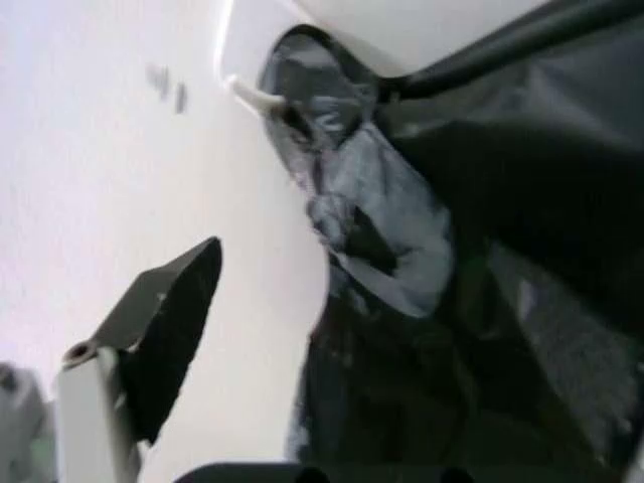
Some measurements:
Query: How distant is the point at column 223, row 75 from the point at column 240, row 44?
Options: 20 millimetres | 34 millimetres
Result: 20 millimetres
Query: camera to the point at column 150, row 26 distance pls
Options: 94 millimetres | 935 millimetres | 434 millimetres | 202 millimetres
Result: 202 millimetres
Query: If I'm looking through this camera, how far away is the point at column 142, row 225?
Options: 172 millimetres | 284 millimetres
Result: 284 millimetres
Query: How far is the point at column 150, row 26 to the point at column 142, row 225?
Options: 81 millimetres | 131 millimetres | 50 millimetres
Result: 131 millimetres
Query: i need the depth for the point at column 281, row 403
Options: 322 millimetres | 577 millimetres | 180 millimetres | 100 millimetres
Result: 322 millimetres
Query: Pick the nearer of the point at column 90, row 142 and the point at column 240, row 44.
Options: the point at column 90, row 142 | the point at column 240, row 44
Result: the point at column 240, row 44
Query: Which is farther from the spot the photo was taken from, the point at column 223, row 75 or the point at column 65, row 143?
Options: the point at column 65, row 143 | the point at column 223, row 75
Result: the point at column 65, row 143
